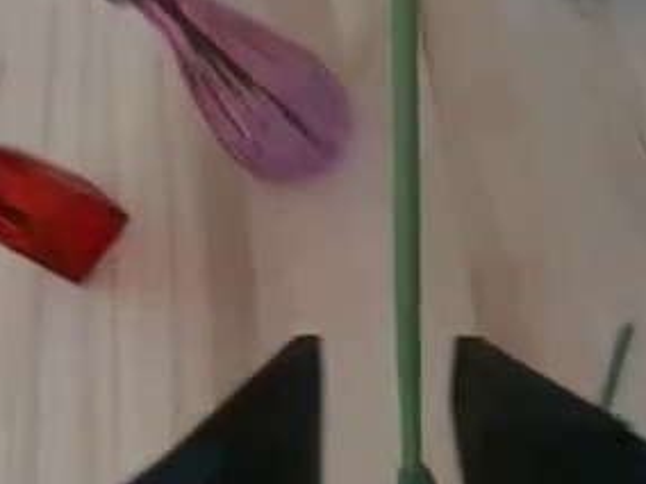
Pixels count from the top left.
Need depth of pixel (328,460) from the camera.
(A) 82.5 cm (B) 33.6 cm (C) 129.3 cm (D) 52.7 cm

(B)

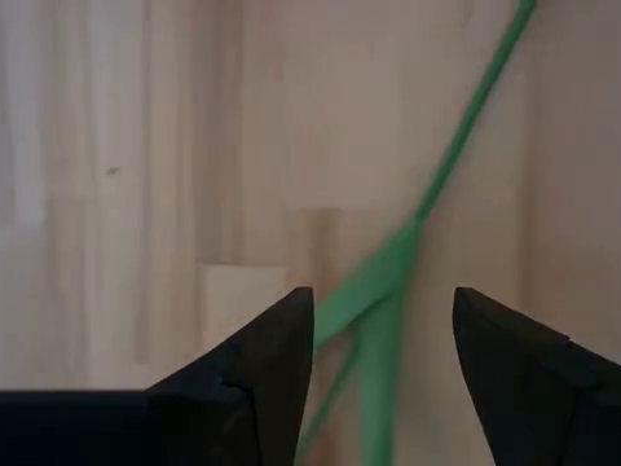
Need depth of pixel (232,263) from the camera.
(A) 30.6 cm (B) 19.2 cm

(B)

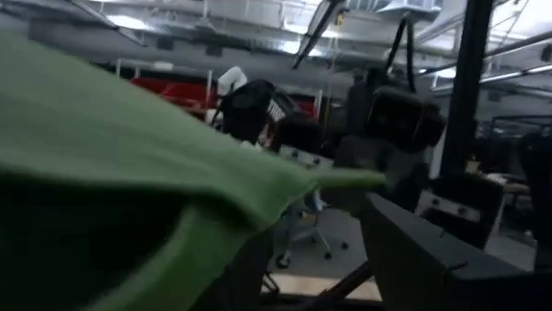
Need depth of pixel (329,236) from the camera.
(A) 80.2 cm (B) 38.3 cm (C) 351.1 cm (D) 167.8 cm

(C)

